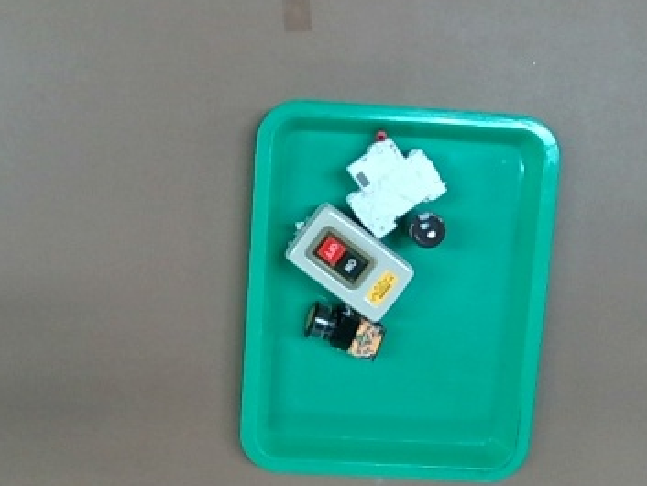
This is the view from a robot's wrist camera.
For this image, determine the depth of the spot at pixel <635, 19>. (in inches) ~25.2in
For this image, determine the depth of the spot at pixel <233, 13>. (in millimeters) ~612mm
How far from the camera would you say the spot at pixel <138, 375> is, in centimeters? ~64.3cm
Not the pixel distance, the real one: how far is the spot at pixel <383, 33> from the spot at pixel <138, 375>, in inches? ~14.8in
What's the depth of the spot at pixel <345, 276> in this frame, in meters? ~0.594m
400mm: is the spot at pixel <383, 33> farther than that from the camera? yes
